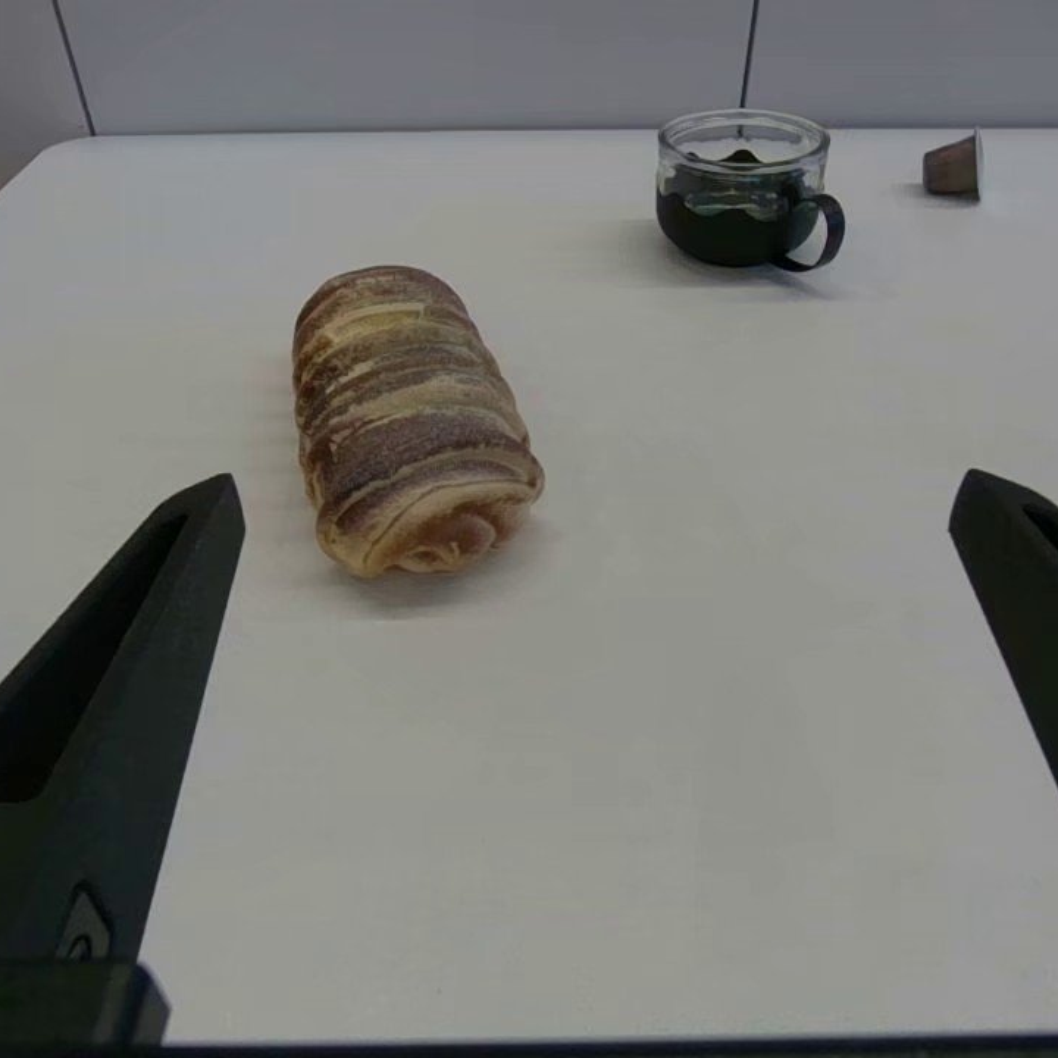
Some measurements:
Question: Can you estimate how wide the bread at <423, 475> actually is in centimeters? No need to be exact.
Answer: 7 centimetres

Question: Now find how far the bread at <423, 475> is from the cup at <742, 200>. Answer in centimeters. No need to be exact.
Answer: 23 centimetres

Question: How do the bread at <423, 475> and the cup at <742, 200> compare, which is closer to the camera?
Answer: The bread

